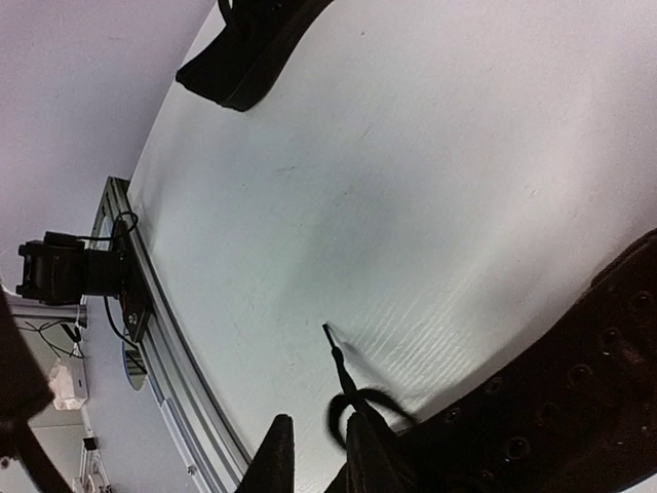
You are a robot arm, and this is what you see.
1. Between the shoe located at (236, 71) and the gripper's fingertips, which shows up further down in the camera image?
the gripper's fingertips
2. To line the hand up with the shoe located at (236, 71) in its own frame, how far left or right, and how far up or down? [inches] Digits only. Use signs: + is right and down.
-2.9, -4.0
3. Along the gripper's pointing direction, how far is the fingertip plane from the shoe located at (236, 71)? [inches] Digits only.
9.8
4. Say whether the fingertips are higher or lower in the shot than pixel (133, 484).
higher
